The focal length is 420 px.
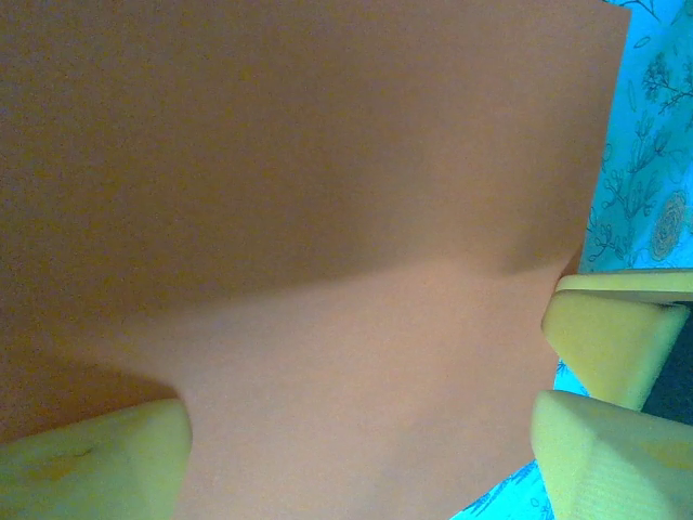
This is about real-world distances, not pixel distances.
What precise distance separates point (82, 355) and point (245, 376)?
34 mm

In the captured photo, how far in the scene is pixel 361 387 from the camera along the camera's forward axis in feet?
0.402

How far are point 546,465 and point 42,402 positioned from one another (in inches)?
3.92

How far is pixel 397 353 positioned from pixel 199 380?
5.9 cm

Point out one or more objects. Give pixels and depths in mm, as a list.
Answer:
- sheet (325, 218): 99 mm

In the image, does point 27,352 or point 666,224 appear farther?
point 666,224

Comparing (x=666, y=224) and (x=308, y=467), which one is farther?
(x=666, y=224)

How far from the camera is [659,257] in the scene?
222mm

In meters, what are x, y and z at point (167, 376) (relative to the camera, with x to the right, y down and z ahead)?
(-0.039, 0.025, 0.089)

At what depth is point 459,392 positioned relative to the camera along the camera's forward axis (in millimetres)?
152

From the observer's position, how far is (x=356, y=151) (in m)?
0.099

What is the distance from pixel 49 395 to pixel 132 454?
0.020m

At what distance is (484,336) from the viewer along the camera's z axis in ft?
0.493

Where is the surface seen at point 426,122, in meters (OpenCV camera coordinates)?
(0.019, -0.035, 0.108)

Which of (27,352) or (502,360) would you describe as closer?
(27,352)

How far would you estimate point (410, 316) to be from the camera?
0.412ft

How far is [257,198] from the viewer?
0.291ft

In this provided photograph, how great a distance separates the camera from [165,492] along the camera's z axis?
0.277ft
